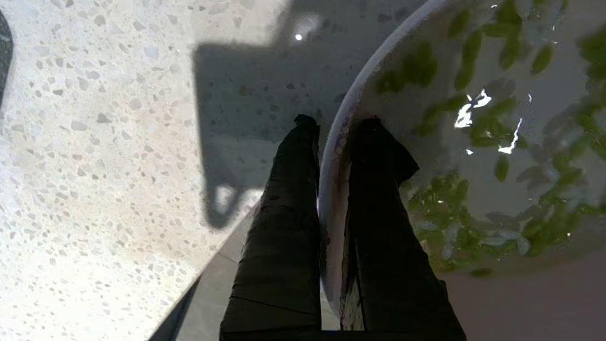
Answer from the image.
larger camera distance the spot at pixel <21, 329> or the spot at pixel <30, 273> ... The spot at pixel <21, 329>.
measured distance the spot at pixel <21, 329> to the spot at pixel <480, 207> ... 24.9 cm.
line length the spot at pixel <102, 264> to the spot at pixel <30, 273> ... 4.2 cm.
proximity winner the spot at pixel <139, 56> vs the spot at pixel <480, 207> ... The spot at pixel <139, 56>.
